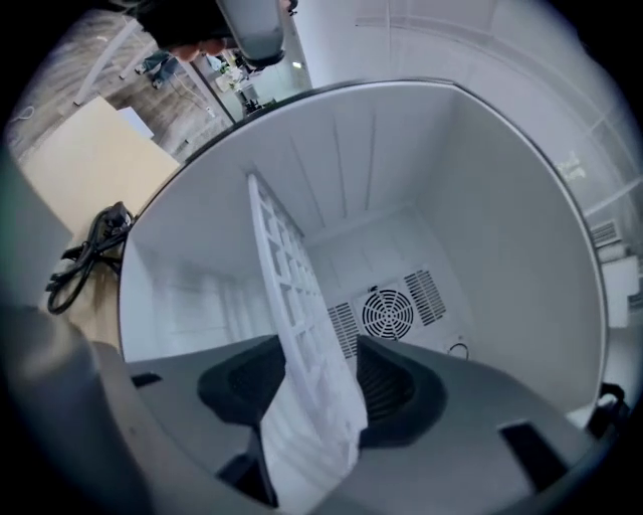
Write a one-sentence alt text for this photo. A gripper holds a white grid-like panel inside a large pale box with a round vent in it.
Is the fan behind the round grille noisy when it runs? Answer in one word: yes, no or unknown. Unknown
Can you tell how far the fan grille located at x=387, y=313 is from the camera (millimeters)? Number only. 215
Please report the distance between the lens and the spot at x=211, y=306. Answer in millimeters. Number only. 195
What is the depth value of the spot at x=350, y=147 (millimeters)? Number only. 130
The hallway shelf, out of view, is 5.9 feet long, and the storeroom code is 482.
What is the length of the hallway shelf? 5.9 feet
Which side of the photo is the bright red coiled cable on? The left, but the cable is black.
